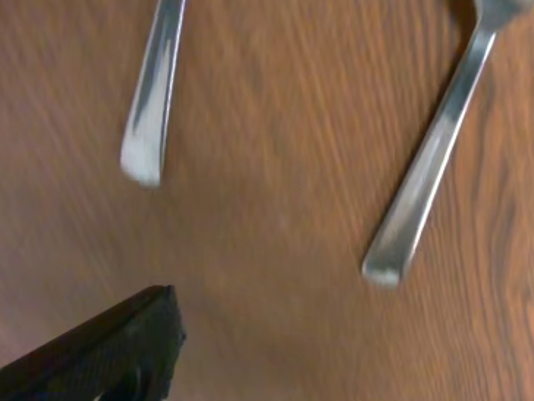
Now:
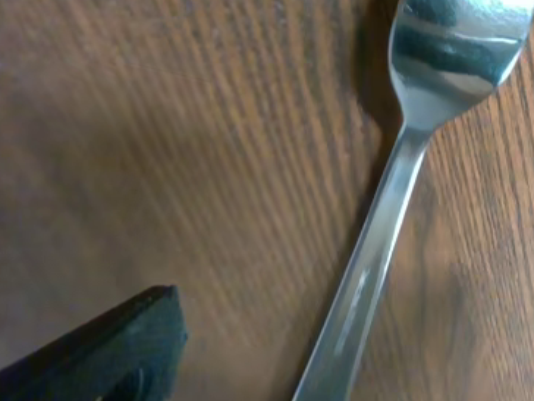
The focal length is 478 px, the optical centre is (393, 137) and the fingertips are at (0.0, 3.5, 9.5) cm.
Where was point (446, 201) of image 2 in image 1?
[503, 91]
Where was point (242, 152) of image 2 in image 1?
[365, 42]
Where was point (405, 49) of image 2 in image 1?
out of view
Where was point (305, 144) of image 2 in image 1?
[409, 39]
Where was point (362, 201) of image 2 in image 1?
[442, 85]
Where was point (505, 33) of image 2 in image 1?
out of view
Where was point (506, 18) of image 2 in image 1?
out of view
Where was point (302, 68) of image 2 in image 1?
out of view
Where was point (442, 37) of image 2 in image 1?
out of view
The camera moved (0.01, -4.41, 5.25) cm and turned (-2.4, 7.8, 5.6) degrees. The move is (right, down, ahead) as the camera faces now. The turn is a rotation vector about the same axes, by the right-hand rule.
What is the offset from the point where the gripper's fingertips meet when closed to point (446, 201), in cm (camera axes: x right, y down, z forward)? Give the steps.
Same point in image 1: (503, 91)
Lens distortion: small
With the camera's turn undone = (503, 91) rotated by (2.4, -7.8, -5.6) degrees = (431, 65)
Parallax in y = 65 - 201 = -136 px
Pixels from centre = 65 - 137 = -72 px
Depth = (focal length · move down - pixels from centre · move ahead) / parallax = (478 · (-4.41) - (-72) · 5.25) / (-136) = (-2107.98 - (-378)) / (-136) = -1729.98 / (-136) = 12.7 cm
Right of the camera = (x - centre x) · depth / focal length = (446 - 393) · 12.7 / 478 = 1.4 cm
Down from the camera = (y - centre y) · depth / focal length = (201 - 137) · 12.7 / 478 = 1.7 cm
Offset = (right, down, depth) - fingertips = (1.4, 1.7, 12.7) - (0.0, 3.5, 9.5) = (1.4, -1.8, 3.2) cm
Between the fingers? no
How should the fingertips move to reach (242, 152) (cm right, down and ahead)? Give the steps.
Same point in image 1: (365, 42)
Lens distortion: small
With the camera's turn undone = (365, 42) rotated by (2.4, -7.8, -5.6) degrees = (288, 26)
Parallax in y = 26 - 152 = -126 px
Pixels from centre = 26 - 137 = -111 px
Depth = (focal length · move down - pixels from centre · move ahead) / parallax = (478 · (-4.41) - (-111) · 5.25) / (-126) = (-2107.98 - (-582.75)) / (-126) = -1525.23 / (-126) = 12.1 cm
Right of the camera = (x - centre x) · depth / focal length = (242 - 393) · 12.1 / 478 = -3.8 cm
Down from the camera = (y - centre y) · depth / focal length = (152 - 137) · 12.1 / 478 = 0.4 cm
Offset = (right, down, depth) - fingertips = (-3.8, 0.4, 12.1) - (0.0, 3.5, 9.5) = (-3.8, -3.1, 2.6) cm
Between the fingers? no
